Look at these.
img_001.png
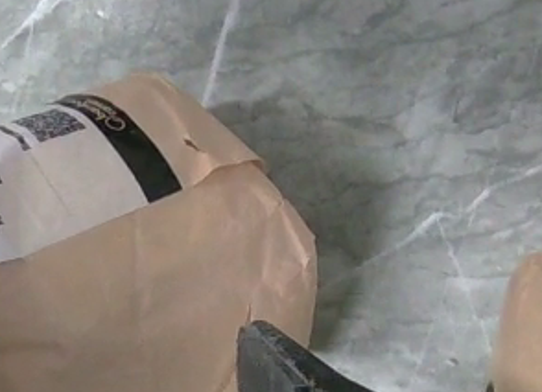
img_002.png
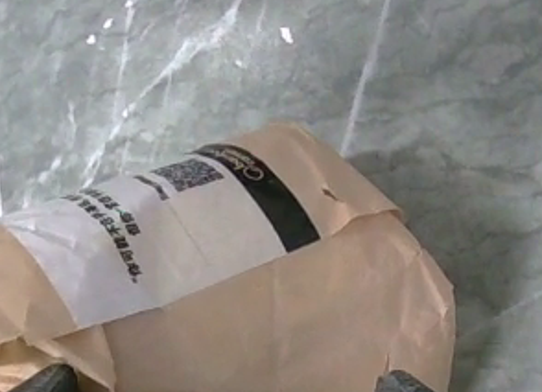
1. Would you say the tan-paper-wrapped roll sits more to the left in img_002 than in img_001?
no
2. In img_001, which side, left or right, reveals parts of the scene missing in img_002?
right
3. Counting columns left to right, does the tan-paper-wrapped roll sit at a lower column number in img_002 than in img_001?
no
